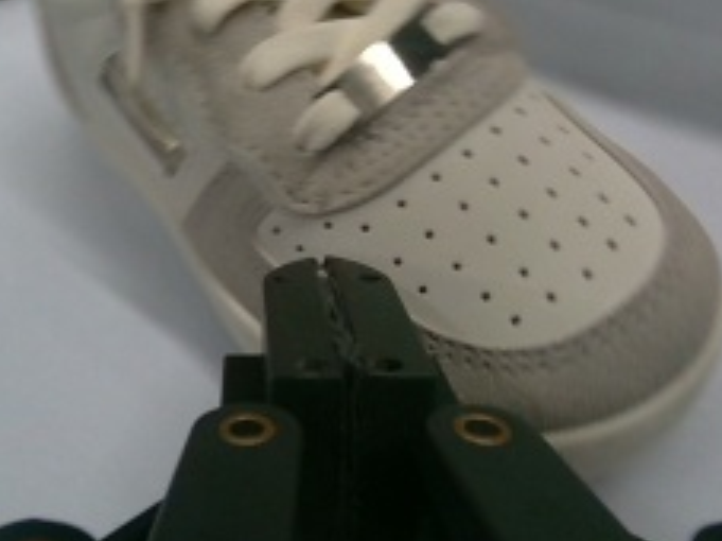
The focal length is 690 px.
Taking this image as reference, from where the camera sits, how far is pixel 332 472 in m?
0.08

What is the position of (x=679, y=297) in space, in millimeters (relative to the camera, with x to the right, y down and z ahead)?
(51, 4, 121)

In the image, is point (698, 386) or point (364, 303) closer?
point (364, 303)

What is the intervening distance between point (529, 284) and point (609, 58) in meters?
0.12

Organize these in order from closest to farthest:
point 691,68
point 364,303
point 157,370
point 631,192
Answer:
point 364,303, point 631,192, point 157,370, point 691,68

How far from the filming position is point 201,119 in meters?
0.13

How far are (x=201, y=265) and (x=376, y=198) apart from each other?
0.117ft

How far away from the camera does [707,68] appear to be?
187 mm

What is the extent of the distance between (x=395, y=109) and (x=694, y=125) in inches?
3.64

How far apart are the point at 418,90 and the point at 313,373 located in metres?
0.06

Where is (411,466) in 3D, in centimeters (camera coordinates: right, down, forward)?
(0.5, 2.1, 7.6)

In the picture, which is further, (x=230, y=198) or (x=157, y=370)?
(x=157, y=370)

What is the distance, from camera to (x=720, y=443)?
0.422 feet

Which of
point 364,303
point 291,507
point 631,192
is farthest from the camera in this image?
point 631,192

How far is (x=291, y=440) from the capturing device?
0.07 metres

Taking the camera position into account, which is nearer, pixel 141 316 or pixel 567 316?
pixel 567 316

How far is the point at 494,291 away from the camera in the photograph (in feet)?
0.33

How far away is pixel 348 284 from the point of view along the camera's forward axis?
0.313ft

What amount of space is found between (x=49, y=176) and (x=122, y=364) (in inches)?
2.58

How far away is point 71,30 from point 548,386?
0.335 feet

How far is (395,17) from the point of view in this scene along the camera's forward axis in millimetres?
121

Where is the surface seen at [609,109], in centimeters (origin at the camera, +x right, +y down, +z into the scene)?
(6.0, -4.0, 18.1)

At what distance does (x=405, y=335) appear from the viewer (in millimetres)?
84
